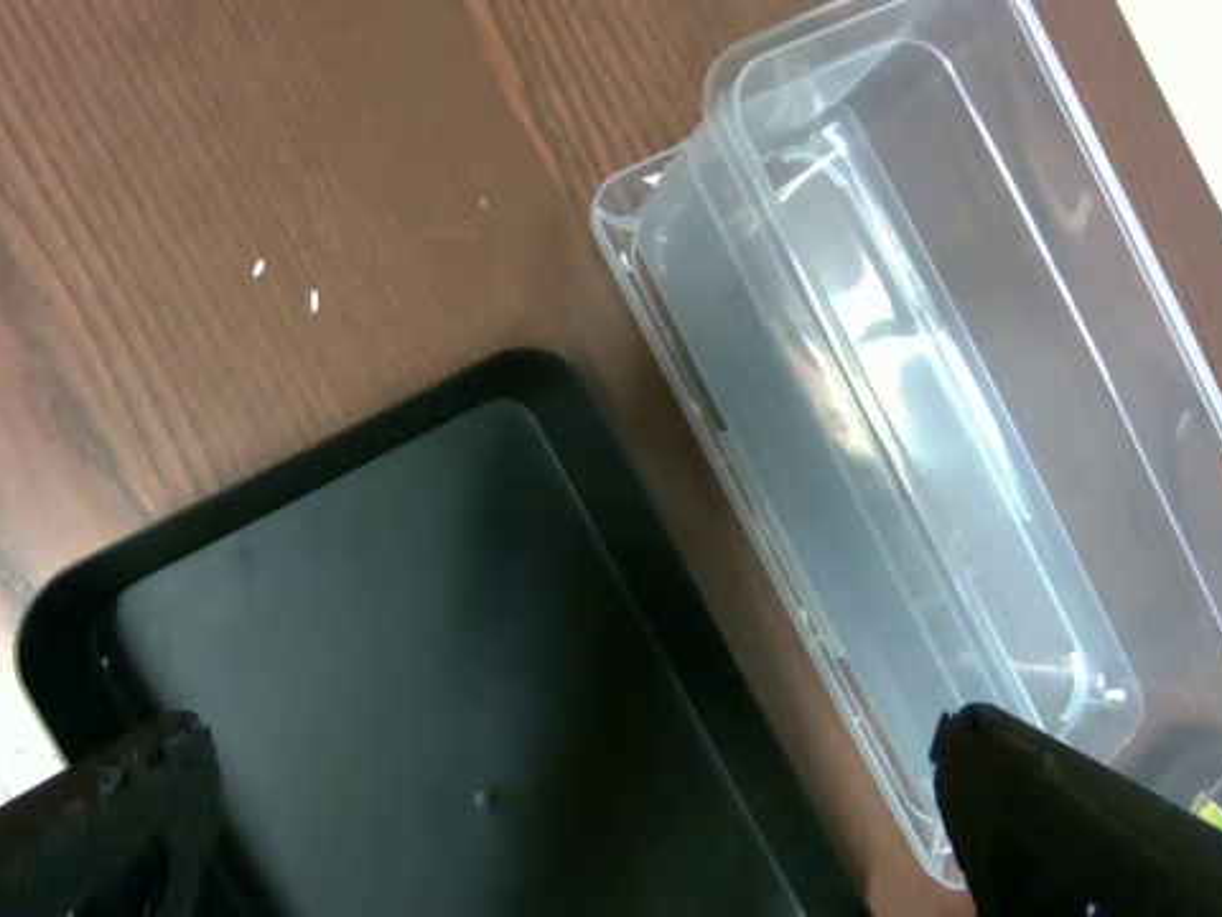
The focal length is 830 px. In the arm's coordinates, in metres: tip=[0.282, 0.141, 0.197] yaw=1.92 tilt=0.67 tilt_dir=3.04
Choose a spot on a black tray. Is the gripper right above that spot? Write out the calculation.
Black tray: pixel (411, 666)
Spot straight below the gripper: (373, 630)
Error right in the image ≈ 0.013 m
Error up in the image ≈ -0.012 m
Image right, in the arm's axes = (cos(yaw), sin(yaw)) = (cos(1.92), sin(1.92)) = (-0.342, 0.940)
Image up, in the arm's axes = (-sin(yaw), cos(yaw)) = (-0.940, -0.342)
Move = error right * image right + error up * image up = 0.013 * (-0.342, 0.940) + (-0.012) * (-0.940, -0.342) = (0.007, 0.016) m
Goal = tip + move = (0.282, 0.141) + (0.007, 0.016) = (0.289, 0.157) m
Length of the move = sqrt(0.007^2 + 0.016^2) = 0.017 m
Lined up (within 0.02 m)? 0.017 < 0.02, so yes
